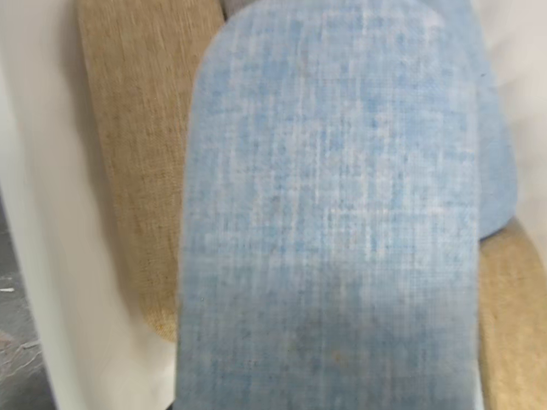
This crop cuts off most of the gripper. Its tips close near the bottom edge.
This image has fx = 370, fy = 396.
Tell me the gap between the fingertips and the blue case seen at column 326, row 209.
[A] 29 millimetres
[B] 57 millimetres
=> B
